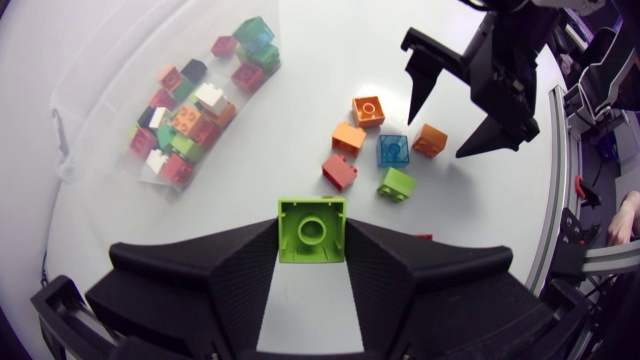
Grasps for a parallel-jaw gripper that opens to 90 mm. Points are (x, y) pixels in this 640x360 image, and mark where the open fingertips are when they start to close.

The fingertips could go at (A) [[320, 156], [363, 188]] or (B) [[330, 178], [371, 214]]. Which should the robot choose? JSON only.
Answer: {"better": "A", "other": "finger_hits_object"}

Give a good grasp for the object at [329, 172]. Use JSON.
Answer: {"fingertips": [[310, 156], [366, 197]]}

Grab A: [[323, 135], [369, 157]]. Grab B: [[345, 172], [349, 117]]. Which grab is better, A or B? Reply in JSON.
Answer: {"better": "A", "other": "blocked"}

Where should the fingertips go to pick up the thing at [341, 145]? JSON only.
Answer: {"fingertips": [[312, 138], [382, 148]]}

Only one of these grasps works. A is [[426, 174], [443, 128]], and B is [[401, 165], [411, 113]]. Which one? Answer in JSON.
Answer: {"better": "A", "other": "blocked"}

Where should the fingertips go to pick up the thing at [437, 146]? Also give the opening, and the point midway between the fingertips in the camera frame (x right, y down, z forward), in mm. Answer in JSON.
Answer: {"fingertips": [[423, 172], [431, 120]], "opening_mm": 71, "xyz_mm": [139, -21, 244]}

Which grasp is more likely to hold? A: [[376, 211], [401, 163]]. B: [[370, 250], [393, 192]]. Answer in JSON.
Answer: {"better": "A", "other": "finger_hits_object"}

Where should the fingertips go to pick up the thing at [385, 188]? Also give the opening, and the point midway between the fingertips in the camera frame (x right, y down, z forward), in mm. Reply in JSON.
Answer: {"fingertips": [[379, 214], [403, 163]], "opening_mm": 64, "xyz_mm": [88, 27, 233]}

